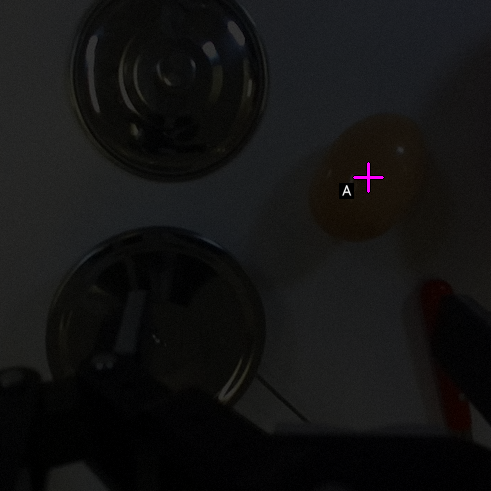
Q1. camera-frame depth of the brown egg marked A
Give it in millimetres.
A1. 221 millimetres

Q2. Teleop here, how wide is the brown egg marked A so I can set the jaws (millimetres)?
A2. 44 millimetres

